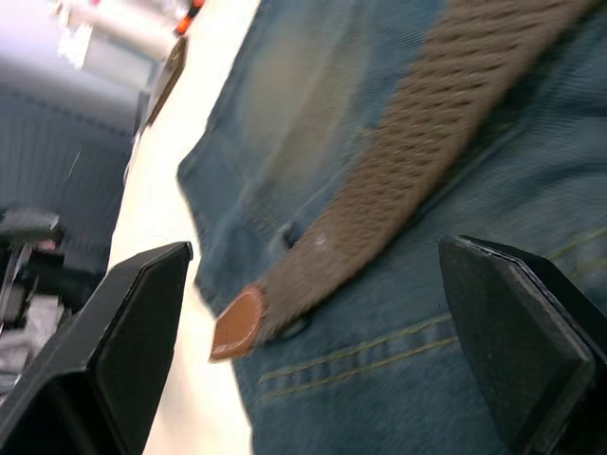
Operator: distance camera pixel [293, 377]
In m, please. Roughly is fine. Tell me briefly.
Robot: The depth of pixel [293, 377] is 0.16 m.
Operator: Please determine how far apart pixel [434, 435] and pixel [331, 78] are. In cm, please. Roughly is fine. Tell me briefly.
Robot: The direct distance between pixel [434, 435] and pixel [331, 78] works out to 19 cm.
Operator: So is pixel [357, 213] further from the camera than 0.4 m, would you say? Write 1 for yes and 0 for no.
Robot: 0
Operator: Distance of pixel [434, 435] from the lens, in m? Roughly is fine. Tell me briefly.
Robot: From the lens, pixel [434, 435] is about 0.11 m away.
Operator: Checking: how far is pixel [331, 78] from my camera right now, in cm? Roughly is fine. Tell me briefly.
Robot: The distance between the lens and pixel [331, 78] is 23 cm.
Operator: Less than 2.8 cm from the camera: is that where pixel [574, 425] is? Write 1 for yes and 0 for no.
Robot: 0
